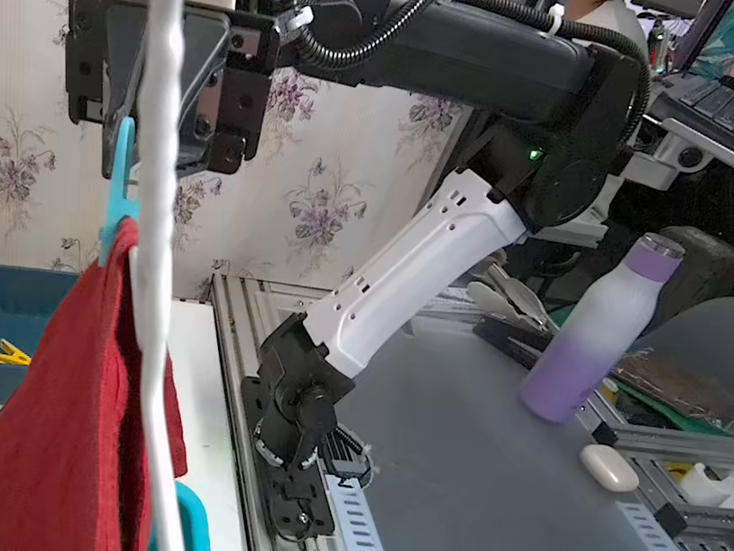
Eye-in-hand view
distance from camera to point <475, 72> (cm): 43.4
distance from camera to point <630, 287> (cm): 80.1
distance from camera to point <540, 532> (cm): 70.1
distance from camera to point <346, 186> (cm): 86.4
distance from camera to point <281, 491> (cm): 57.5
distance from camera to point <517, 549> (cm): 66.4
